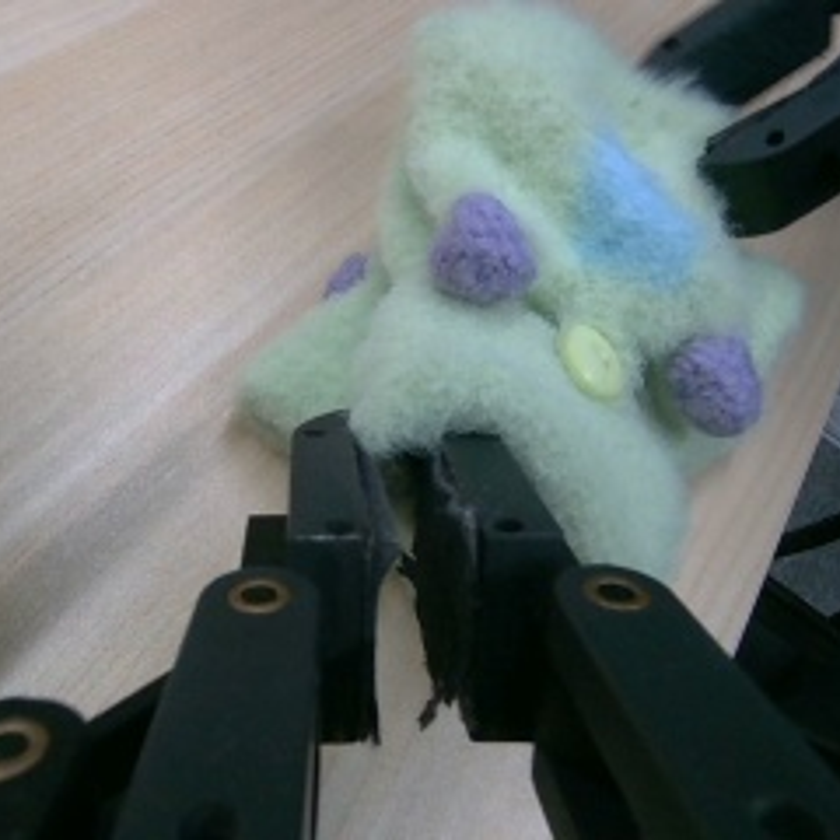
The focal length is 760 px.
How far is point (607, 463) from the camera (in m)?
0.10
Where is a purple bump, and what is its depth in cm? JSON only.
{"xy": [481, 250], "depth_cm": 9.3}
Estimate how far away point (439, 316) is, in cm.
9.7
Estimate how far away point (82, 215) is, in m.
0.15
